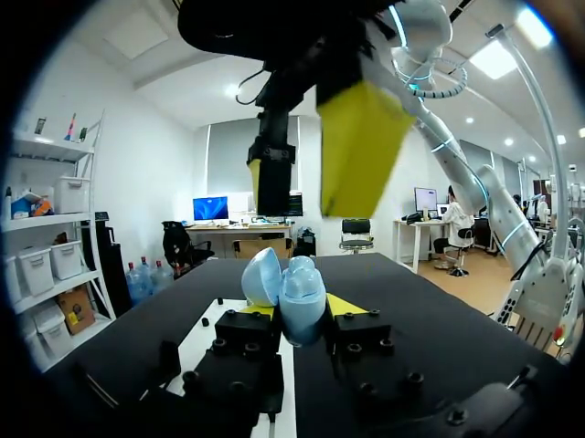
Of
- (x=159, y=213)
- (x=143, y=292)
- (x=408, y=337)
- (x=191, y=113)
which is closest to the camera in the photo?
(x=408, y=337)

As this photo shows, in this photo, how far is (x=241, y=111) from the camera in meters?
2.467

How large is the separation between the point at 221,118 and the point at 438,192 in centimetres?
373.0

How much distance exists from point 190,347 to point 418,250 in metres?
2.535

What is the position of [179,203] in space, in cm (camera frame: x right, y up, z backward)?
(-183.7, 29.8, -247.7)

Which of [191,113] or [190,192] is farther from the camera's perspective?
[190,192]

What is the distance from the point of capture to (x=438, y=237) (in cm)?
261.0

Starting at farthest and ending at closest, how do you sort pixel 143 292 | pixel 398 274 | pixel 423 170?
pixel 423 170 → pixel 143 292 → pixel 398 274

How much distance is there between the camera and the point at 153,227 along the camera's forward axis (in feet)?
6.261

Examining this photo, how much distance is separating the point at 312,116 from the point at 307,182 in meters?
1.081

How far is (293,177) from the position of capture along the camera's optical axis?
8.811ft

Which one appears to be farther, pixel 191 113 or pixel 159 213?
pixel 191 113

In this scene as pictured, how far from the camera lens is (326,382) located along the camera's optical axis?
0.505 feet

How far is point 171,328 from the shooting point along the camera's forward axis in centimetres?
23.1

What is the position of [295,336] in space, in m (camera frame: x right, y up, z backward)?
(-0.003, -0.057, -0.084)

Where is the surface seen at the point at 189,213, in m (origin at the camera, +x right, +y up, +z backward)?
(-1.799, 0.142, -2.727)

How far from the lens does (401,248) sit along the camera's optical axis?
8.368ft

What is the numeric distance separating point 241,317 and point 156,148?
2.830 m

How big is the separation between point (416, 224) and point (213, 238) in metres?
2.691

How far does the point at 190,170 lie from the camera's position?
2.730 m

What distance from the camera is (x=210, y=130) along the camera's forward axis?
272.2cm

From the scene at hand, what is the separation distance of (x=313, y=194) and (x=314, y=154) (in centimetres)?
60.2

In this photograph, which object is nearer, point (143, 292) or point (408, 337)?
point (408, 337)
